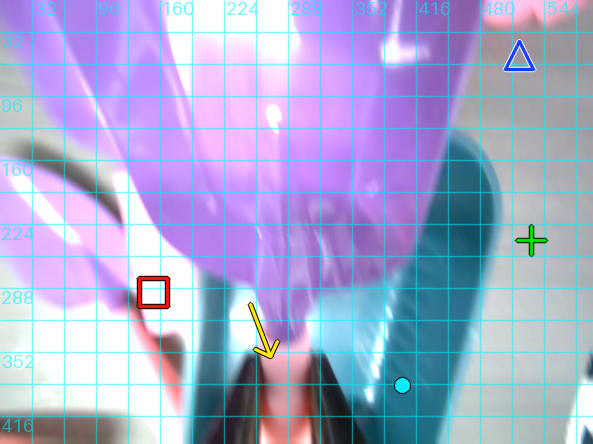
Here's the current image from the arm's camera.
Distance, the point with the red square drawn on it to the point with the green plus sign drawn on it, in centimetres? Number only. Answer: 31.6
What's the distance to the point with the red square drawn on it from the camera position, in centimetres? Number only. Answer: 16.4
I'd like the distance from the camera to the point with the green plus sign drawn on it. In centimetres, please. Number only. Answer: 23.0
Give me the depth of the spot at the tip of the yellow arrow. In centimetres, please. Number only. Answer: 7.9
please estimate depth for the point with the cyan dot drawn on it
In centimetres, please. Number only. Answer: 20.4
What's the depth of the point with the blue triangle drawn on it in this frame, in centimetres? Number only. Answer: 20.0
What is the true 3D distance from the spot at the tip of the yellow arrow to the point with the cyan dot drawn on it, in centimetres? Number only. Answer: 17.8
